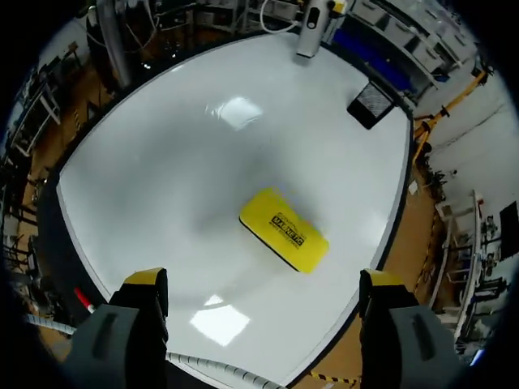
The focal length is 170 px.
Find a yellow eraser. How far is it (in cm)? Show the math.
Position in the image: (268, 215)
Endpoints: (269, 246), (299, 217)
Apparent size = sqrt((299 - 269)**2 + (246 - 217)**2) = 42 px
True size ~ 4.8 cm
Depth = focal length * true size / apparent size = 170 * 4.8 / 42 = 19.4 cm
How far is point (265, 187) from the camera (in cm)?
22.8
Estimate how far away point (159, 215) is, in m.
0.192
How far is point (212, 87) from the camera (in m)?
0.266
